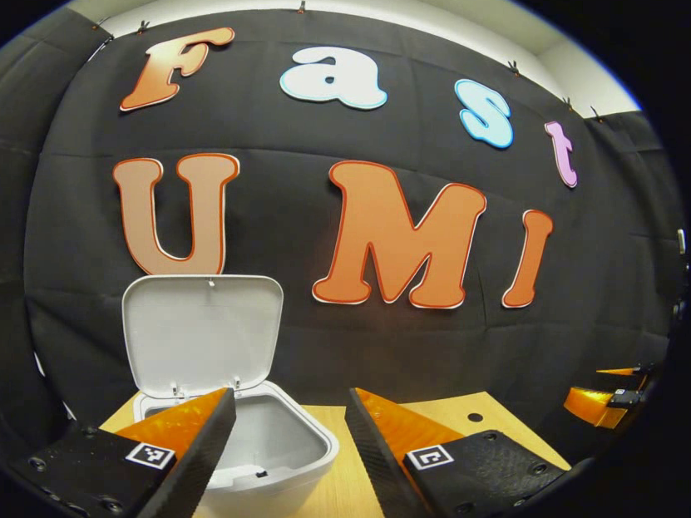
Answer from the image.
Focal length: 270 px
> How far does the bin at [265, 459] sit from the surface at [209, 341]? A rough figure will do.
around 36 cm
> For this image, is the bin at [265, 459] less than 90 cm away from the camera?
yep
> I want to know how far the surface at [342, 335] is from the camera. A rough figure will do.
around 60 cm
